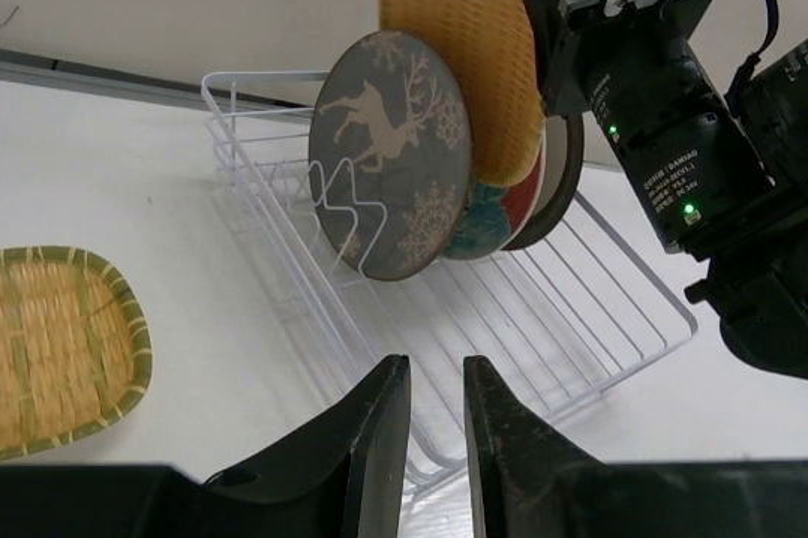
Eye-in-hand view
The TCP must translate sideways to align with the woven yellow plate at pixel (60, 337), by 10.9 in to the left.
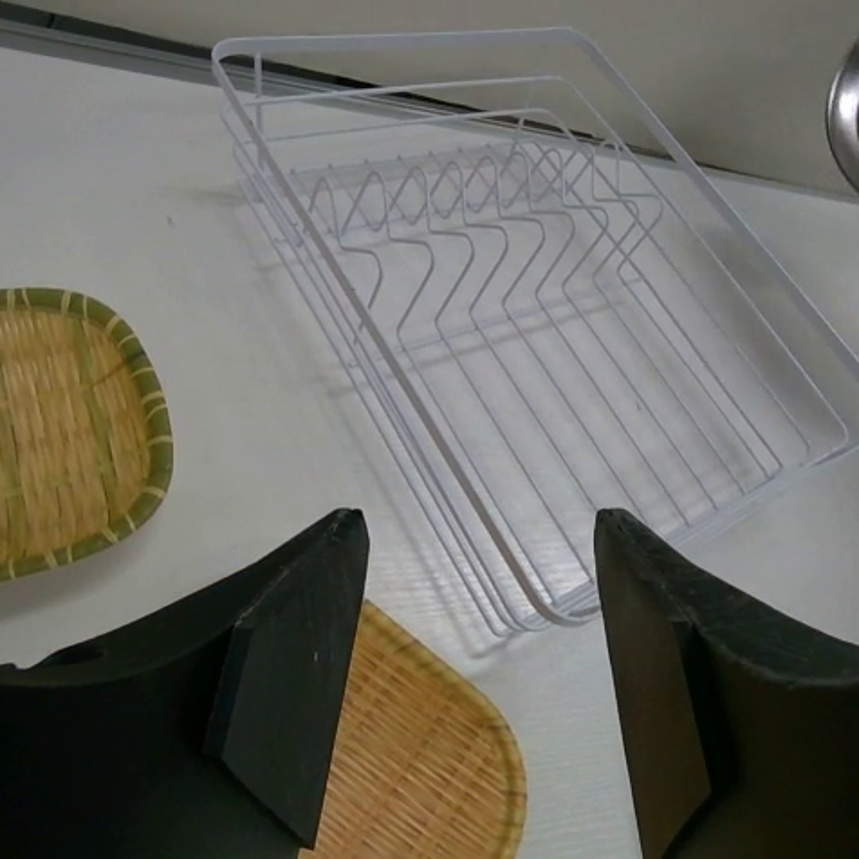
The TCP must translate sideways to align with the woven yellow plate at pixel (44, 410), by 9.7 in to the left.
